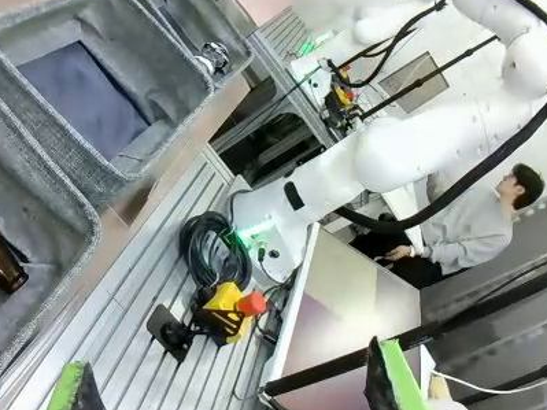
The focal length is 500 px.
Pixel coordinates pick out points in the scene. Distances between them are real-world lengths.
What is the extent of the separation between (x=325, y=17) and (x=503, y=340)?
254.8cm

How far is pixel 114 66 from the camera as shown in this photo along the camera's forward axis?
663 millimetres

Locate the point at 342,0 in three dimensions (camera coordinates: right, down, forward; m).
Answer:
(0.513, -1.455, 3.343)

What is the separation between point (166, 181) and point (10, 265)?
32.9 centimetres

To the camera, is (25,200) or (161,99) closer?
(25,200)

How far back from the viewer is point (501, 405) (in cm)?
272.7

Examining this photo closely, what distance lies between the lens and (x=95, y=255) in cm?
50.7

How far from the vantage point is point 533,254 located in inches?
132.52

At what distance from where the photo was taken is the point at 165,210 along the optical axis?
87.0 cm

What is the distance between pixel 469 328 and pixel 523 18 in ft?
9.746

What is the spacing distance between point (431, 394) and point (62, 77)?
1.212 metres

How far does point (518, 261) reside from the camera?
342.7cm

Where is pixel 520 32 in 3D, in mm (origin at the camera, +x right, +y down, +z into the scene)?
(439, -304, 769)

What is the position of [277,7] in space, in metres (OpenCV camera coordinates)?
(0.036, -0.930, 2.227)

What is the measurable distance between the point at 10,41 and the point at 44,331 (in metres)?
0.344

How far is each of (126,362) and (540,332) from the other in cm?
296.7

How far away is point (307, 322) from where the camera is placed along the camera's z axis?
0.988m

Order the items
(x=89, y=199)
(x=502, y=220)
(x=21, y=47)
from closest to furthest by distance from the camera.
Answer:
1. (x=89, y=199)
2. (x=21, y=47)
3. (x=502, y=220)

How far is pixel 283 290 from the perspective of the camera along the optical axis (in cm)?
105.1

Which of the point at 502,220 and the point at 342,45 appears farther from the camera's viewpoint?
the point at 502,220

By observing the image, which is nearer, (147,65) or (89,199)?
(89,199)

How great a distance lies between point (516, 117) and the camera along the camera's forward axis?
800 mm

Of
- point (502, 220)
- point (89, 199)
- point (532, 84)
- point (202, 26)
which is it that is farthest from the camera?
point (502, 220)
